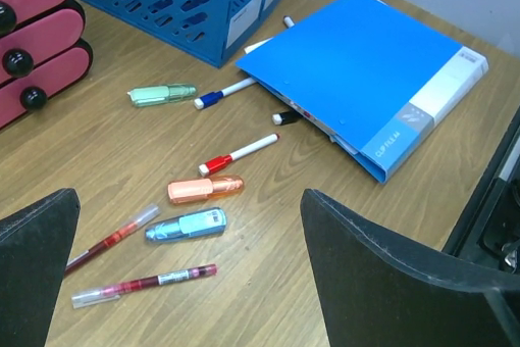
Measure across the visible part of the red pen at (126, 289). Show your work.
Real span ≈ 14.1 cm
Endpoints: (73, 301), (216, 269)
Span in pixels = √((216 - 73)² + (301 - 269)²) = 147 px
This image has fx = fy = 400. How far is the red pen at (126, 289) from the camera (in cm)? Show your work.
Distance = focal length × real span / span in pixels = 400 × 14.1 / 147 = 38.4 cm
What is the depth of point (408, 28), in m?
0.611
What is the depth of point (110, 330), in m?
0.369
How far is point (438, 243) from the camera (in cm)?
44.2
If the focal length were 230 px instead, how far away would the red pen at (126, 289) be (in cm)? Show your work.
Distance = focal length × real span / span in pixels = 230 × 14.1 / 147 = 22.1 cm
